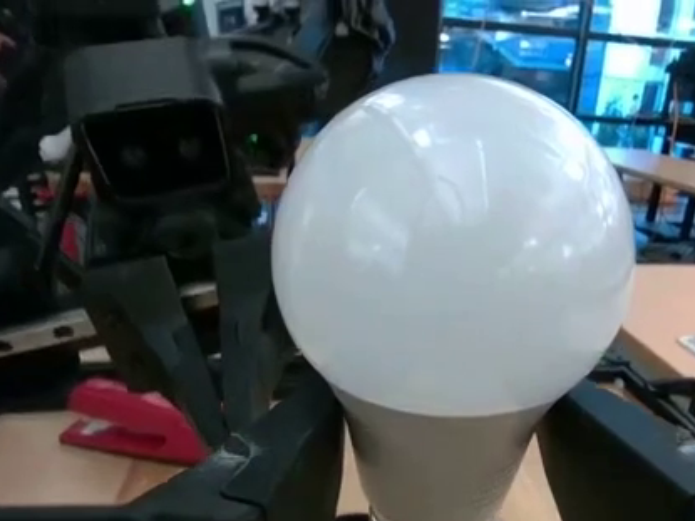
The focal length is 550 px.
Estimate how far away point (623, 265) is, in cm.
7.5
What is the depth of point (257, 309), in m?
0.186
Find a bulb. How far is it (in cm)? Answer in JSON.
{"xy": [454, 250], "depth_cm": 6.7}
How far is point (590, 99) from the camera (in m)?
4.654
